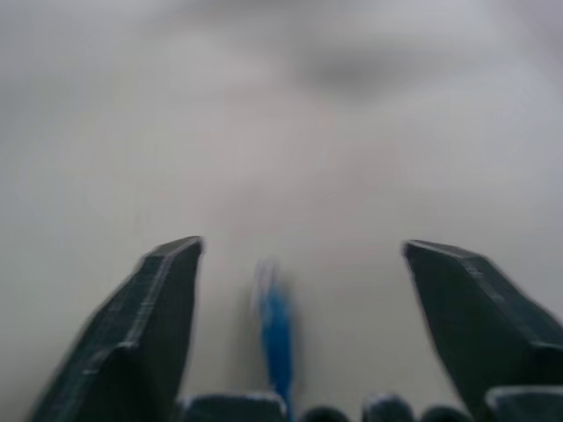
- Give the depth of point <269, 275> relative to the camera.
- ~11.9cm
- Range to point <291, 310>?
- ~11.5cm
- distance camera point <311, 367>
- ~10.7cm
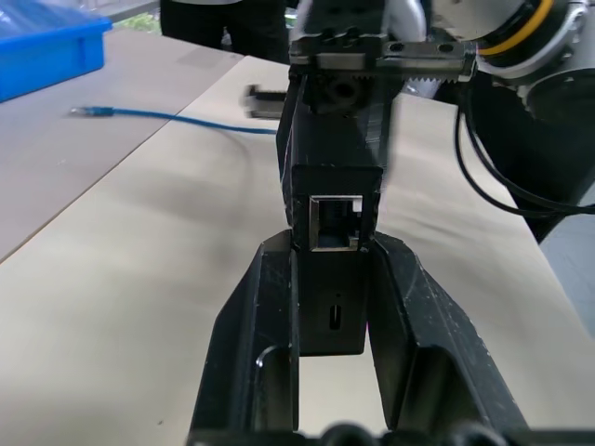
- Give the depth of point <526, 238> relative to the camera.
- ~33.7cm
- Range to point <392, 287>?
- ~7.1cm
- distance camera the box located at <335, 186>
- ~8.6cm
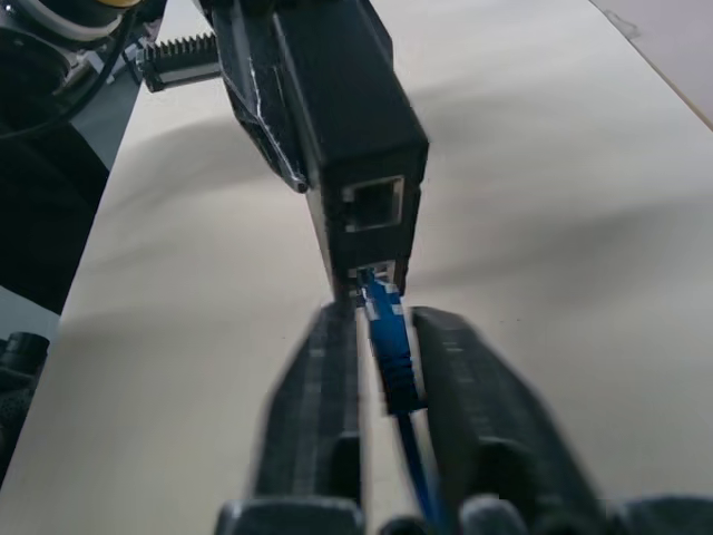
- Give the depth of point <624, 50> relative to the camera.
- ~27.2cm
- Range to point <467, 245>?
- ~21.0cm
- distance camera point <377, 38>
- ~8.9cm
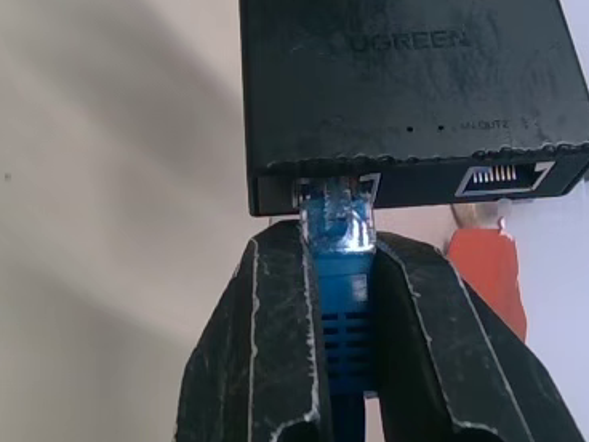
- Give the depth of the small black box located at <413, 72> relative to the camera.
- ~10.3cm
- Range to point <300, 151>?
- ~9.6cm
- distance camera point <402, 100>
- ~10.1cm
